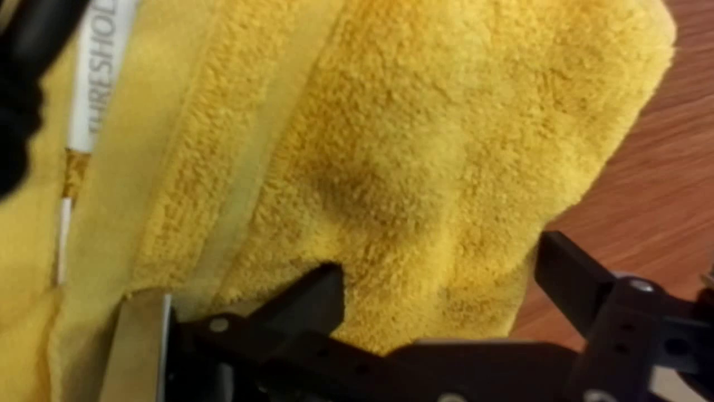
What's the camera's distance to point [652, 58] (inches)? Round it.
Depth: 5 in.

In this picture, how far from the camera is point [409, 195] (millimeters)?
Maybe 123 mm.

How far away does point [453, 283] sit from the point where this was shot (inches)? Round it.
It's about 6 in away.

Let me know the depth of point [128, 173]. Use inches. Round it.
About 4 in from the camera.

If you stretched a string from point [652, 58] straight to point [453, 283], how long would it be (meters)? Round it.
Straight line: 0.09 m.

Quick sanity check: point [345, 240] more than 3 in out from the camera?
Yes.

